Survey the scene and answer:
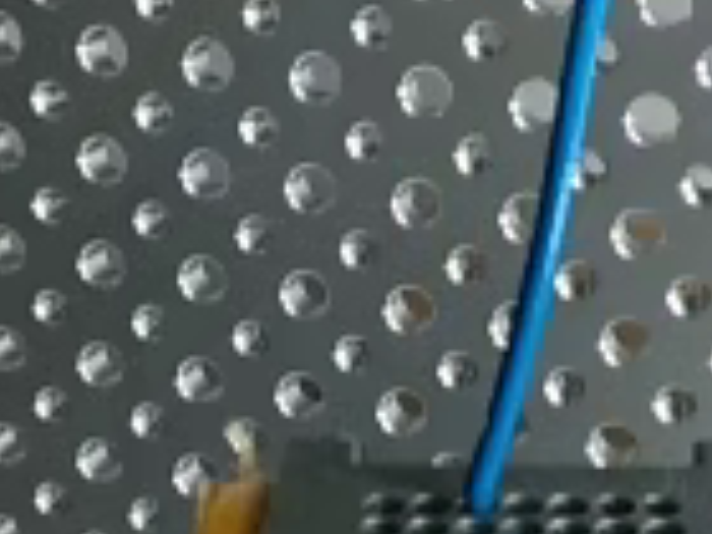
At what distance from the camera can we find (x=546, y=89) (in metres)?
0.262

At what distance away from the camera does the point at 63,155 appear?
0.291 metres

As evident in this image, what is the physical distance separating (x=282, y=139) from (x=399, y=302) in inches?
1.43

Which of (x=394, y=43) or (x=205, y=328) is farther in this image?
(x=205, y=328)

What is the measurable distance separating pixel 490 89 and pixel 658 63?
29 mm

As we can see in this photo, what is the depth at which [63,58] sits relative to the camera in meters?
0.286

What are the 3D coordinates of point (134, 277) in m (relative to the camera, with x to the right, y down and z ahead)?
(-0.041, 0.002, 0.294)

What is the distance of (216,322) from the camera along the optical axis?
29.1cm

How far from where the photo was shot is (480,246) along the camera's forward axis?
273 millimetres

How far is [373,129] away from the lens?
0.274m

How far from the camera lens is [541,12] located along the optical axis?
25.9cm

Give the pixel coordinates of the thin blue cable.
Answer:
(577, 104)

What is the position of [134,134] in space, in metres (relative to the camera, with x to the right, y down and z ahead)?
(-0.040, -0.024, 0.286)

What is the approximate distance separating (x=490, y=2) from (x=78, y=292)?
3.85 inches

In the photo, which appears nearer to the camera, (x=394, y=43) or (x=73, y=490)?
(x=394, y=43)

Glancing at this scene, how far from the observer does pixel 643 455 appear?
274 mm

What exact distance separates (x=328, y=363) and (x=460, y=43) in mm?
65
